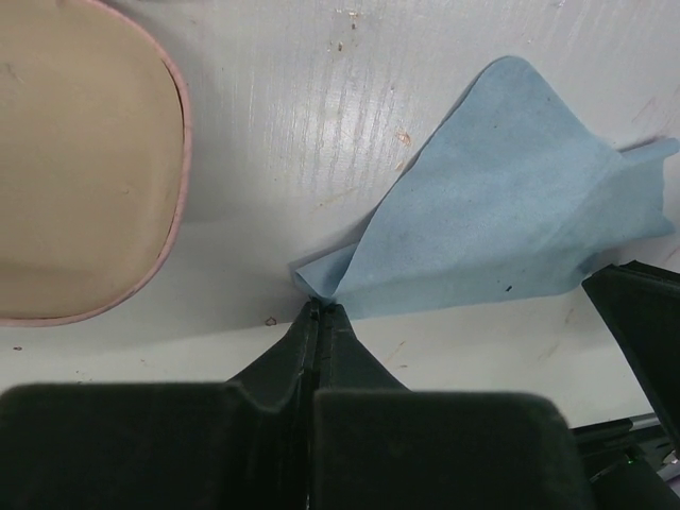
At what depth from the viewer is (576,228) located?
16.0 cm

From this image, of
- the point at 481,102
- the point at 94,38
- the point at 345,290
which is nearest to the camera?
the point at 94,38

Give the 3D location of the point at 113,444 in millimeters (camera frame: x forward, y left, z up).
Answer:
(31, 17, -14)

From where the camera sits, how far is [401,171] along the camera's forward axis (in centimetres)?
12.9

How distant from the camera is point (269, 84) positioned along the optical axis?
10.3 centimetres

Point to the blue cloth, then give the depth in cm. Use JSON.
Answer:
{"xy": [499, 213], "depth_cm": 14.4}

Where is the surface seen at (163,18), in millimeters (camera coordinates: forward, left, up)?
(89, 39, 52)

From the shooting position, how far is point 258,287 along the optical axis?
13.9 cm

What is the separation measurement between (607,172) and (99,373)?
19.2 cm

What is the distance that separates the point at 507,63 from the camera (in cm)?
11.9

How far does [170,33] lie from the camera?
9.1cm

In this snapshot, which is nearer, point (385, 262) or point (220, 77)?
point (220, 77)

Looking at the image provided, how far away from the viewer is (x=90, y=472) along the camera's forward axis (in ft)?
0.097

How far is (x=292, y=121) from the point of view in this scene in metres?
0.110

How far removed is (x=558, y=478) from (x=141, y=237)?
7.6cm

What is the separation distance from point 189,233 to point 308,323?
43 millimetres

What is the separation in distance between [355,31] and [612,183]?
0.113 metres

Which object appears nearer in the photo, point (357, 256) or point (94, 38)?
point (94, 38)
